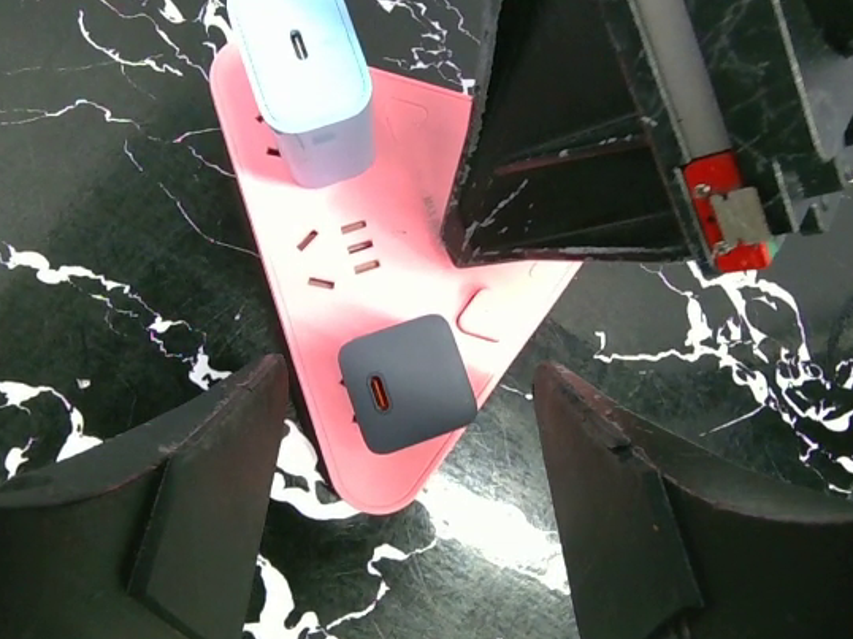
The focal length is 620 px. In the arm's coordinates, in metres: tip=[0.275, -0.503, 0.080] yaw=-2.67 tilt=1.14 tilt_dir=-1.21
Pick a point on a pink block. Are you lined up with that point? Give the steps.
Pink block: at (355, 259)
Where the gripper would land if lowered vertically: (411, 380)
Error right in the picture ≈ -0.011 m
Error up in the picture ≈ 0.038 m
Picture right, in the arm's axes = (cos(yaw), sin(yaw)) = (cos(-2.67), sin(-2.67)) = (-0.891, -0.454)
Picture up, in the arm's axes = (-sin(yaw), cos(yaw)) = (0.454, -0.891)
Move = error right * picture right + error up * picture up = -0.011 * (-0.891, -0.454) + 0.038 * (0.454, -0.891) = (0.027, -0.029) m
Target = tip + move = (0.275, -0.503) + (0.027, -0.029) = (0.302, -0.532) m
Distance to move = sqrt(0.027^2 + (-0.029)^2) = 0.040 m
Lined up (within 0.02 m)? 0.040 >= 0.02, so no
